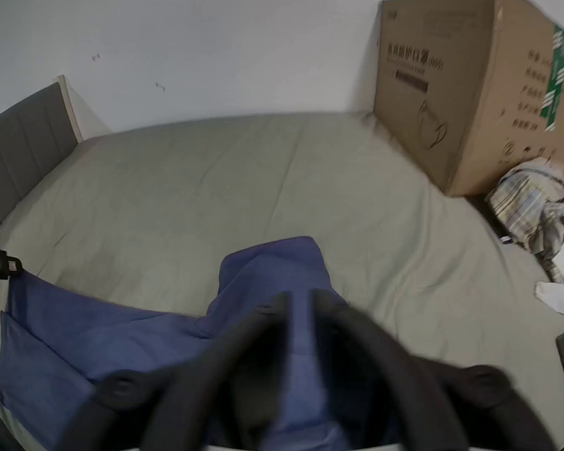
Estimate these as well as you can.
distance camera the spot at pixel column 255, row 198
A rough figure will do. 49 centimeters, roughly.
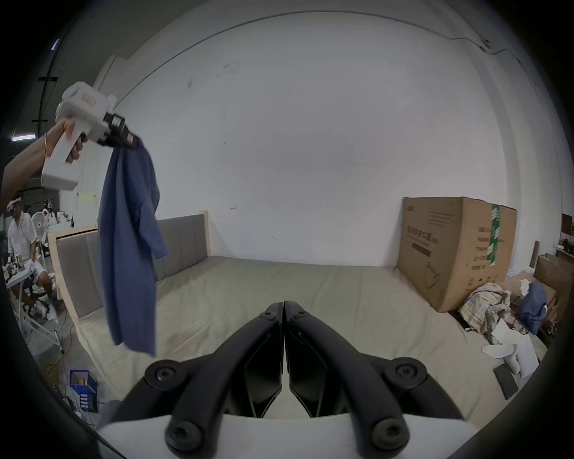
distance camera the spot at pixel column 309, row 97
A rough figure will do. 99 centimeters, roughly.
